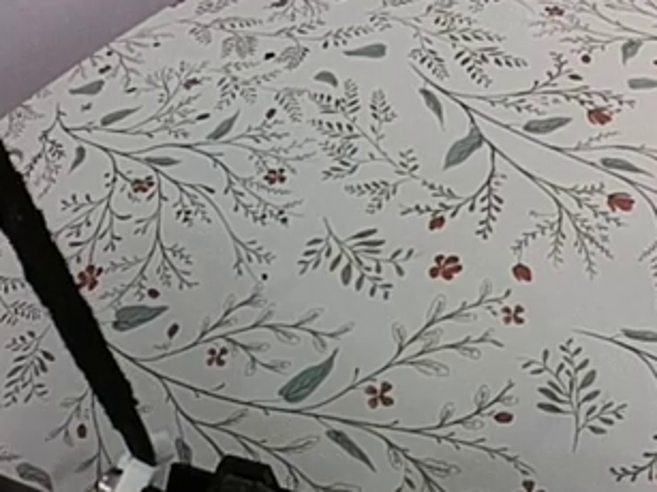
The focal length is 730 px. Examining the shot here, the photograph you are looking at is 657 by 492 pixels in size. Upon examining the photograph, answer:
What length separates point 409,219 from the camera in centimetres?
39.8

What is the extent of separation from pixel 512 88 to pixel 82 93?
332 millimetres

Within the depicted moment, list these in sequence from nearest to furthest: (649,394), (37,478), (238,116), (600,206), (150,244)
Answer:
(649,394) → (37,478) → (600,206) → (150,244) → (238,116)

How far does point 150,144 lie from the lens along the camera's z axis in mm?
492

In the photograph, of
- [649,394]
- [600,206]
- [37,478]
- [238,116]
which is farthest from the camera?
[238,116]

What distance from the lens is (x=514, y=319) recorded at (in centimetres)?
34.1

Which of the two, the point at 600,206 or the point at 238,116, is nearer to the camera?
the point at 600,206

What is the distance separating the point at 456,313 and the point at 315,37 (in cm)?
27.9

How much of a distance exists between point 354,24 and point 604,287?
0.298 metres

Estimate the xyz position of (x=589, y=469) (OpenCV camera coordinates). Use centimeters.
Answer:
(11.0, 9.4, 28.4)

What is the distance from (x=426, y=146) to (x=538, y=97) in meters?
0.083

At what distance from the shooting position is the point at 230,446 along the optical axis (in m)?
0.327

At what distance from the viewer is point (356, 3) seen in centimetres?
56.5

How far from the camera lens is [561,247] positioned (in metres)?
0.364

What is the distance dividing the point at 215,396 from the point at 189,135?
208mm

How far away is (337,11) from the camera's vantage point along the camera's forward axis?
559mm

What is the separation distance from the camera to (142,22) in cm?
67.8

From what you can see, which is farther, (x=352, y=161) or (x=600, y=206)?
(x=352, y=161)

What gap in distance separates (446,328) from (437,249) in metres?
0.051

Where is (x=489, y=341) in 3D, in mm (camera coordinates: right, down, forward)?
(76, 45, 336)

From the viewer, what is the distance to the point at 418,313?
355 mm

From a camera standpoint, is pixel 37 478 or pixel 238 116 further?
pixel 238 116

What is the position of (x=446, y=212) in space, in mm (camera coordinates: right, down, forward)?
(64, -18, 396)
